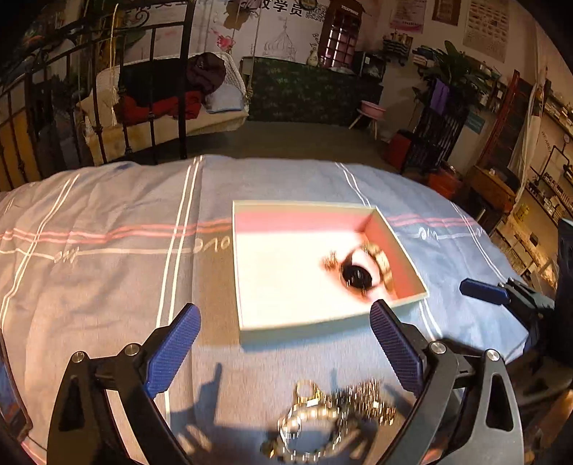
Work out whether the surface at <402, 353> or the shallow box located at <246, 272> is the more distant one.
The shallow box located at <246, 272> is the more distant one.
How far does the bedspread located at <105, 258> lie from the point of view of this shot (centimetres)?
Looks like 22.1 centimetres.
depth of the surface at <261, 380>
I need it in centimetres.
About 16.0 centimetres.
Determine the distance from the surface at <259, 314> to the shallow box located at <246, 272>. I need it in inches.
approx 2.1 inches
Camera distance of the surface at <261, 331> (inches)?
Close to 6.3 inches.
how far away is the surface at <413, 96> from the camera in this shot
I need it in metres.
2.143 metres from the camera.
